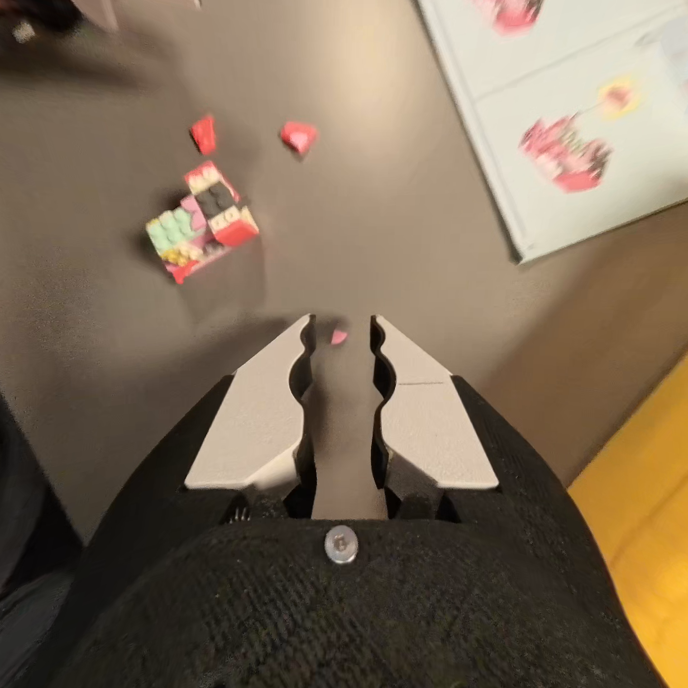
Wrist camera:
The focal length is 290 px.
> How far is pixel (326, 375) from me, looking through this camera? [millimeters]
roughly 176 mm
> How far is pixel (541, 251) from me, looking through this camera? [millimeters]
roughly 160 mm
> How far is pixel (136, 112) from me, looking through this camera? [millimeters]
roughly 186 mm
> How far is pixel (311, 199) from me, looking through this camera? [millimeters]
roughly 176 mm
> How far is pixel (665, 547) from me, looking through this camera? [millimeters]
roughly 100 mm
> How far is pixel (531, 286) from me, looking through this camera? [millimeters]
roughly 164 mm
